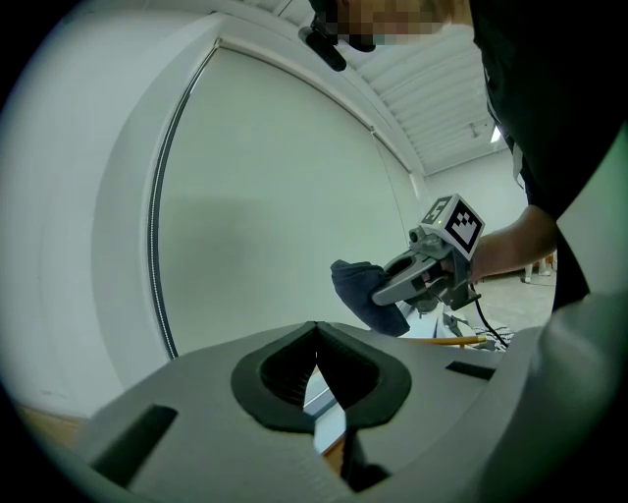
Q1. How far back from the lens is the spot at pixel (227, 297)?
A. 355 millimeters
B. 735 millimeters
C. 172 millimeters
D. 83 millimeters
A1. A

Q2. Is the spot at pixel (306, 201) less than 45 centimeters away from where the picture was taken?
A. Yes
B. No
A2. B

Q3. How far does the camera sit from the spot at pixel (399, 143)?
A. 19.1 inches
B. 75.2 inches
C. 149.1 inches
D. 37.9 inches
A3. B

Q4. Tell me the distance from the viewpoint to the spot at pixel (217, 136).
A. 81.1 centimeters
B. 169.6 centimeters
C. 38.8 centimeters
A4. C

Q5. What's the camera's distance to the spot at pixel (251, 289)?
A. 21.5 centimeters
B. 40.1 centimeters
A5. B

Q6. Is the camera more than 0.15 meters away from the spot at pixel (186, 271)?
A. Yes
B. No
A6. A

